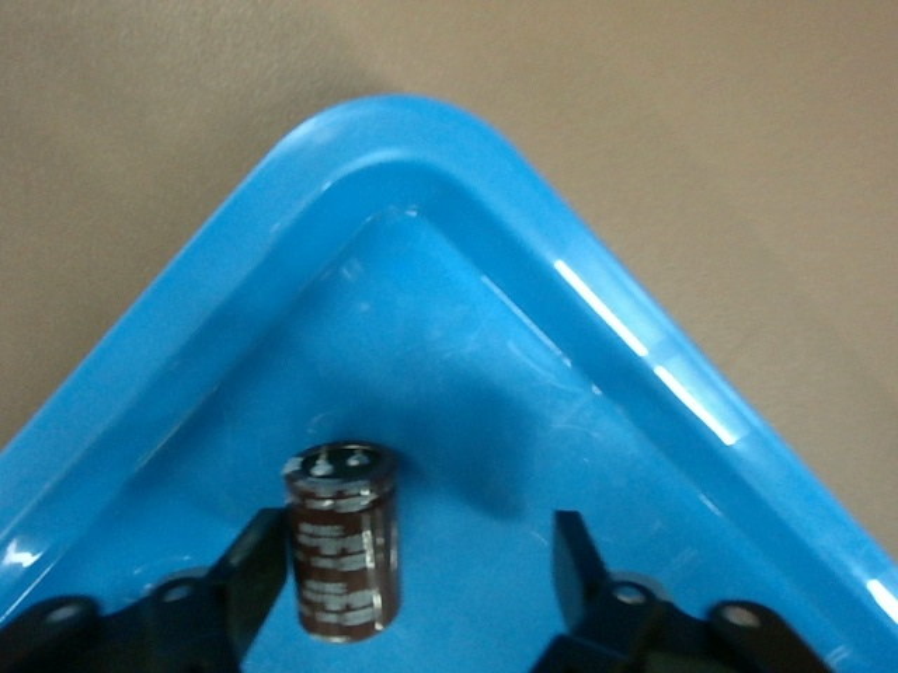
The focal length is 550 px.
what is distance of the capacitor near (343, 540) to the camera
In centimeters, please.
About 12.9 centimeters
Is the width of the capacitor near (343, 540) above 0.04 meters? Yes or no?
No
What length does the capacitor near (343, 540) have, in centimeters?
About 4.9 centimeters
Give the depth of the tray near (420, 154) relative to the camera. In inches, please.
About 4.5 inches
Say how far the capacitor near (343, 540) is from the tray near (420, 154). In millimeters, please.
About 90 millimeters
